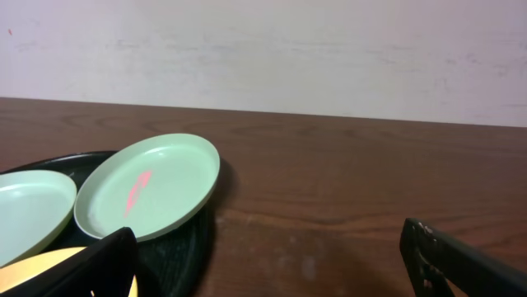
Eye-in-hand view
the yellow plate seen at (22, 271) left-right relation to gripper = left
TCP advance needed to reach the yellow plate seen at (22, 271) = 0.107 metres
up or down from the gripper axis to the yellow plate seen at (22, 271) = down
